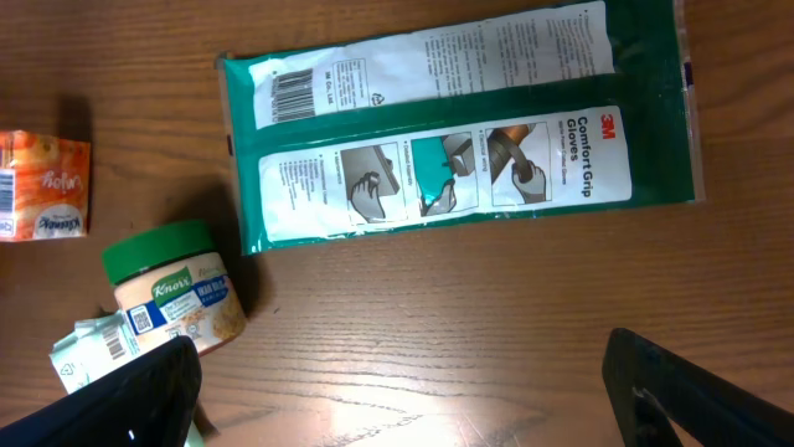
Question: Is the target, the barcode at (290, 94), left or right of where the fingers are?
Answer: Left.

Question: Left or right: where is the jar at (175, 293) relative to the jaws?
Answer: Left.

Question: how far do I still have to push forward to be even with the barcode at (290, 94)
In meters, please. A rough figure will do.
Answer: Approx. 0.22 meters.

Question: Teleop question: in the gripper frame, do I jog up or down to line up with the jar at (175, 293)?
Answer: Down.

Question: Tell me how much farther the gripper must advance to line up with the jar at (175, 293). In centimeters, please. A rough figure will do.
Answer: Approx. 13 centimeters.

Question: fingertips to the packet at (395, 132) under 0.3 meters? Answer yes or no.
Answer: Yes.

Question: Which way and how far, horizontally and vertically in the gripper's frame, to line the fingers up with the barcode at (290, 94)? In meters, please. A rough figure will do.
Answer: Left: 0.07 meters, up: 0.04 meters.

